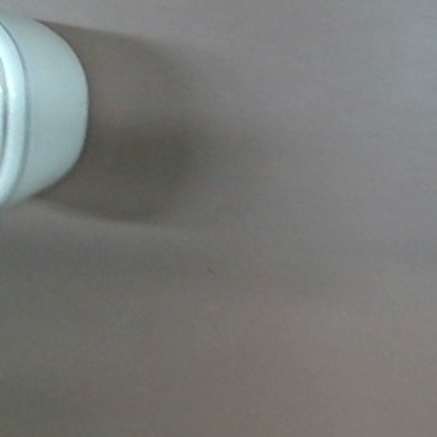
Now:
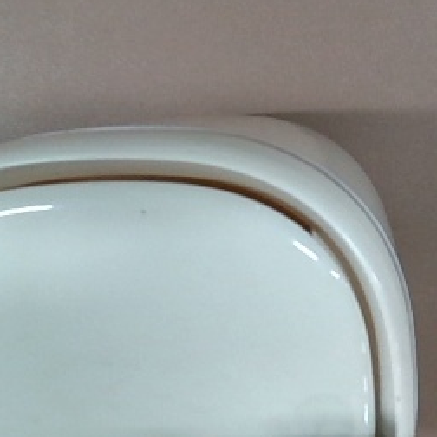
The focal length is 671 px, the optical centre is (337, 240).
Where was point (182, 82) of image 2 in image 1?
out of view
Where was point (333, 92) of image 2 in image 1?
[69, 13]
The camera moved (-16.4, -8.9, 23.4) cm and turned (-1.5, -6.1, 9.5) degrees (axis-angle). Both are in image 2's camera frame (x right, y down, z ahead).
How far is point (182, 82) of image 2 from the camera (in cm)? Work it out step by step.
In image 1: out of view, so can't triangulate
Estimated depth ≈ 25.9 cm
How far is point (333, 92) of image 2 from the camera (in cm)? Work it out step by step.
In image 1: (69, 13)
Lens distortion: small
With the camera's turn undone = (69, 13) rotated by (1.5, 6.1, -9.5) degrees = (113, 43)
Disparity in x = 113 - 333 = -220 px
Pixels from centre = 113 - 337 = -224 px
Depth = (focal length * move right - pixels from centre * move ahead) / disparity = (671 * (-16.4) - (-224) * 23.4) / (-220) = (-11004.4 - (-5241.6)) / (-220) = -5762.8 / (-220) = 26.2 cm
